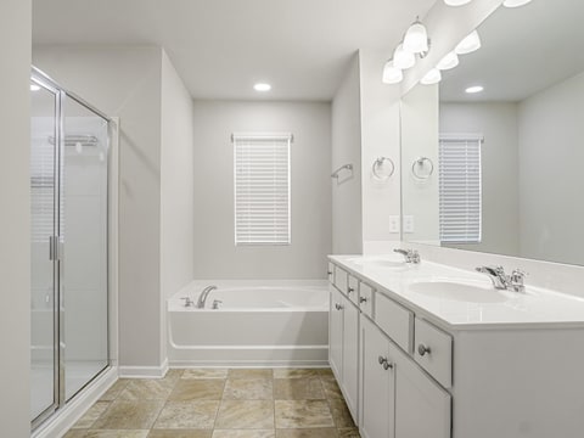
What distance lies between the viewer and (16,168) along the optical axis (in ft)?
4.57

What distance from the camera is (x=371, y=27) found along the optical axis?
2.65m

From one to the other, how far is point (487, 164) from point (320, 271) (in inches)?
106

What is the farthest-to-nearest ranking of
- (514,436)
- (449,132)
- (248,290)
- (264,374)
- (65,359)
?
(248,290) → (264,374) → (65,359) → (449,132) → (514,436)

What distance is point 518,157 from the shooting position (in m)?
1.59

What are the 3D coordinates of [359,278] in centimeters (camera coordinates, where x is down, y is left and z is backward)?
(28, -33, -188)

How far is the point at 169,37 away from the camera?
2.93 m

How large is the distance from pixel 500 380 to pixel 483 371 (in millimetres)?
47

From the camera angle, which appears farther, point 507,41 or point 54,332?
point 54,332

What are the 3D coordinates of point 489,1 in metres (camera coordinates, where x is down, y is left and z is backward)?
(-1.00, -0.91, -1.75)

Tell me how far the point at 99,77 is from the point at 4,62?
1949 mm

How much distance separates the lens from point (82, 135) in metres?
2.76

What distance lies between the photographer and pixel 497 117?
1710 mm

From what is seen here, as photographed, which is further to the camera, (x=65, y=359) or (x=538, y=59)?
(x=65, y=359)

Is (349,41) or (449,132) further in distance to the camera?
(349,41)

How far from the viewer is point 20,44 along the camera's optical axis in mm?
1389

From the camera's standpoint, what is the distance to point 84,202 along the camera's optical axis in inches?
109

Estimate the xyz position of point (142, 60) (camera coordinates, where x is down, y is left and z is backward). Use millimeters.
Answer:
(-1182, 1097, -3086)

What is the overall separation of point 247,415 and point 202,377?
72 cm

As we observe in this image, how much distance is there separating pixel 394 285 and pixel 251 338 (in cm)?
194

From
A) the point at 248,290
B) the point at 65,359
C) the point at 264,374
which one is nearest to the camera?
the point at 65,359

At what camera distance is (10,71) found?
1347 millimetres

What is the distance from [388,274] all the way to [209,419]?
4.54 ft
